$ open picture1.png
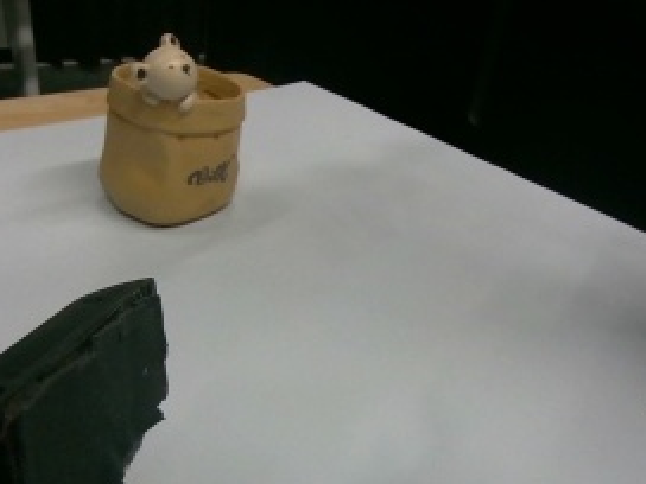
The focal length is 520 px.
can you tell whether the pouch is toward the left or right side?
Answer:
left
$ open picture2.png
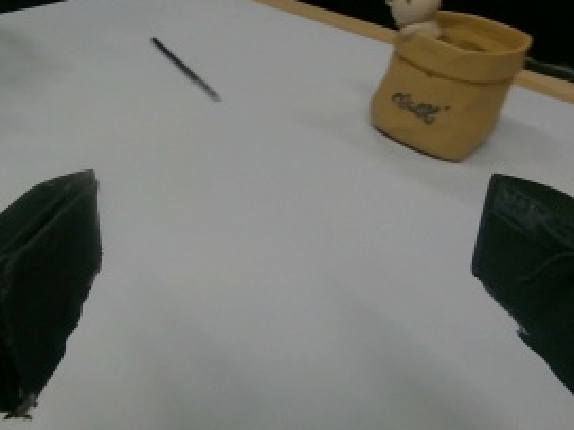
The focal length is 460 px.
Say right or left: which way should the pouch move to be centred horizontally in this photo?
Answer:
left
